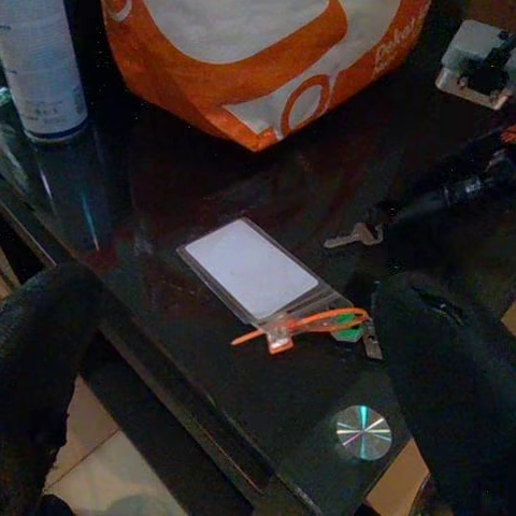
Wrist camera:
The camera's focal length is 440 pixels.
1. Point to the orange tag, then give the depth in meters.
column 302, row 324, 0.26 meters
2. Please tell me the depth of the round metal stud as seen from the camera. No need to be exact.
0.23 meters
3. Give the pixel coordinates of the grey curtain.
I can't see the grey curtain here.
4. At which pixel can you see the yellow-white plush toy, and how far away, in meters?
There isn't a yellow-white plush toy in this view.
